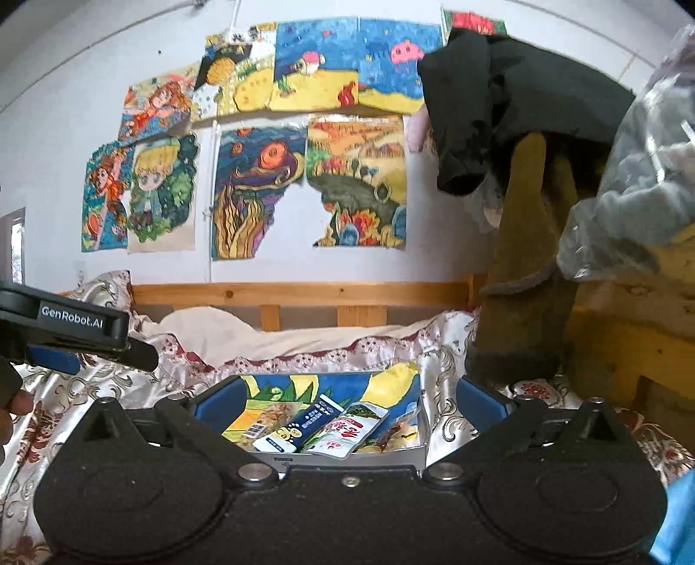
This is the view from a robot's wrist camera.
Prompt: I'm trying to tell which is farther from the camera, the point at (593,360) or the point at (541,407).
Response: the point at (593,360)

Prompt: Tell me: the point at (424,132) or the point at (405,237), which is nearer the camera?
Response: the point at (424,132)

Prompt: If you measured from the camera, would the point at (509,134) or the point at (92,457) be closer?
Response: the point at (92,457)

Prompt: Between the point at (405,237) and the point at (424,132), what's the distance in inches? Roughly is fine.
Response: approximately 12 in

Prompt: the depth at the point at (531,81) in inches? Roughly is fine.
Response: approximately 14 in

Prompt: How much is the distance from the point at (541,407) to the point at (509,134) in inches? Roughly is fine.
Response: approximately 17 in

